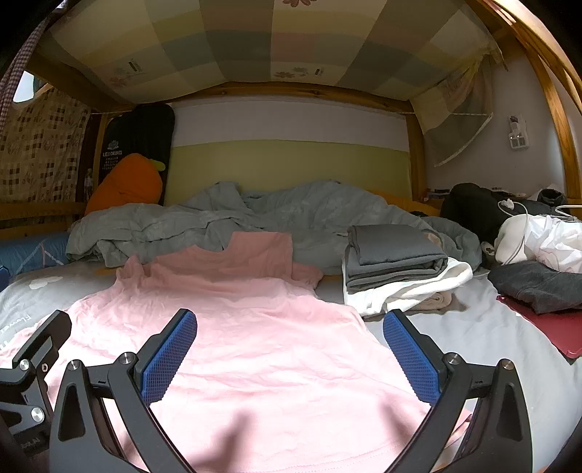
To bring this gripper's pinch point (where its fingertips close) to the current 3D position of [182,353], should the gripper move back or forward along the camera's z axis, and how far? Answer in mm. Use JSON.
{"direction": "back", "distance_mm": 44}

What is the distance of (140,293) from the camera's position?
1.151ft

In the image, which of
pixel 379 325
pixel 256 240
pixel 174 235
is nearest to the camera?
pixel 379 325

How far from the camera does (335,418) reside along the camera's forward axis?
0.121 m

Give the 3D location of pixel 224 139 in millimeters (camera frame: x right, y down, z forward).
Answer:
(-339, -549, 1024)

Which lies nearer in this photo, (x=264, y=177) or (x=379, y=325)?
(x=379, y=325)

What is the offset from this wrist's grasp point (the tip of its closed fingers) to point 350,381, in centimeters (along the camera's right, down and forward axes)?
(4.9, 7.7, 3.0)

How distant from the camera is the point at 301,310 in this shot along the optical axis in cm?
28.3

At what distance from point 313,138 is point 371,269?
979mm

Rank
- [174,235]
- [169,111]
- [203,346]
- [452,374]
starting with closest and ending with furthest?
[452,374] → [203,346] → [174,235] → [169,111]

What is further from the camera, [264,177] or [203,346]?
[264,177]

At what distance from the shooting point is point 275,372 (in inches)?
7.05

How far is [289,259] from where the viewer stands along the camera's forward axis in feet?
1.659

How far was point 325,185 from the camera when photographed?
0.909 m

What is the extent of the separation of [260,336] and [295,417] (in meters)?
0.126

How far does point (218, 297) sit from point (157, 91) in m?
1.092

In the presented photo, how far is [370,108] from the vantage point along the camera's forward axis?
1.085m

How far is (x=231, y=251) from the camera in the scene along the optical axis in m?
0.549

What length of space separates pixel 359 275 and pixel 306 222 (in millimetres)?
500

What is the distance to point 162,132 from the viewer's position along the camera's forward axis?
928mm

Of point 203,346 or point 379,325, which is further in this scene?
point 379,325

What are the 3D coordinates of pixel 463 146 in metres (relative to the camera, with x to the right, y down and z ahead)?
(0.780, -0.447, 0.710)

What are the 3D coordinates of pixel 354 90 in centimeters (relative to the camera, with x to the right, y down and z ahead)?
(35.4, -86.7, 99.3)

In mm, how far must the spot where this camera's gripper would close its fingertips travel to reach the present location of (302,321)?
154

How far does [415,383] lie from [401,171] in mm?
1335

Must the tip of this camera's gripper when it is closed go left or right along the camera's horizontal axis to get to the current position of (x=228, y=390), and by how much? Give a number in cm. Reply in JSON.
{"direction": "left", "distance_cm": 5.2}

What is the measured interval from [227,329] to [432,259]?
29.6 centimetres
